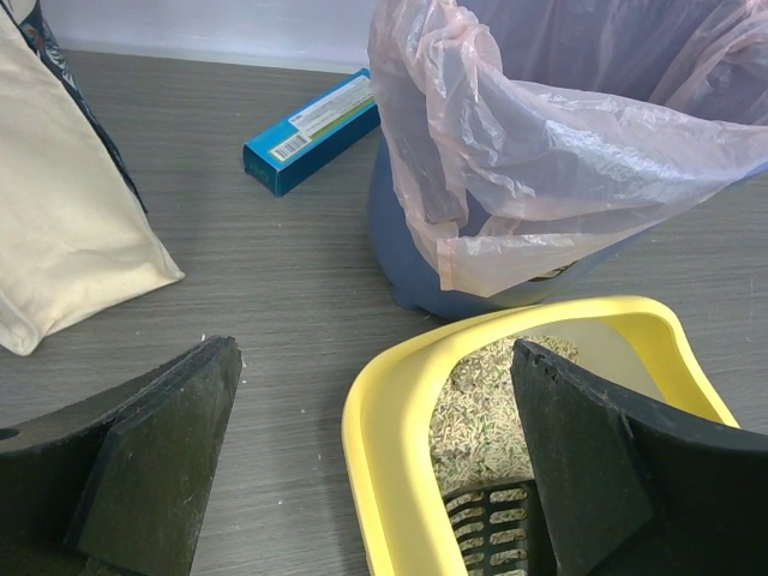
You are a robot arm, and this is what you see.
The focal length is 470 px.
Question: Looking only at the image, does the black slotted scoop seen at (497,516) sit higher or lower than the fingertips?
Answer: Lower.

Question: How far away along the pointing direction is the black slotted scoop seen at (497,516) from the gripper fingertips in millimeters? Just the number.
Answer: 15

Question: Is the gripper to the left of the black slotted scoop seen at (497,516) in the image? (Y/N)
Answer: Y.

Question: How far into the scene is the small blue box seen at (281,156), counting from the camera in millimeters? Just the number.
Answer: 462

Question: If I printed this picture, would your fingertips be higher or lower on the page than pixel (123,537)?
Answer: Higher.

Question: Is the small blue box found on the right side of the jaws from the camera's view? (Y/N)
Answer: N.

